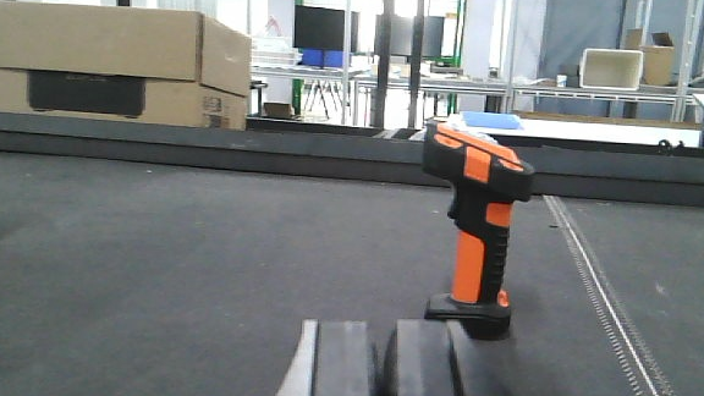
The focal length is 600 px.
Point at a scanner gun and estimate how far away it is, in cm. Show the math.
Location: (479, 223)
Opposite edges: (477, 131), (477, 337)
Size in the image = 337 - 131 = 206 px
Physical size ≈ 17.4 cm
Depth = focal length × physical size / size in the image = 600 × 17.4 / 206 = 50.7 cm
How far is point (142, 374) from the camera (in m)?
0.45
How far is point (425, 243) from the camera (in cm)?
77.5
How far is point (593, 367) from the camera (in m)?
0.49
